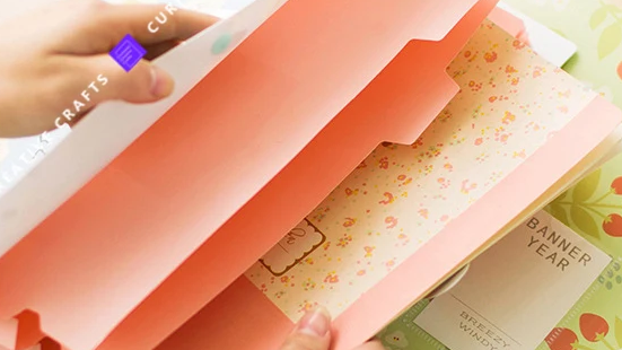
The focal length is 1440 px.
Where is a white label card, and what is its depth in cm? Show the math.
Position in the image: (514, 295)
Edge pixels: (450, 349), (581, 238)
Apparent size = √((581 − 450)² + (349 − 238)²) = 172 px
Real size ≈ 8.6 cm
Depth = focal length × real size ÷ apparent size = 1440 × 8.6 ÷ 172 = 72.0 cm
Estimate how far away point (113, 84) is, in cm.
65.4
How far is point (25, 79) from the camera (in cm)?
67.7
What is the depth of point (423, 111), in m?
0.707
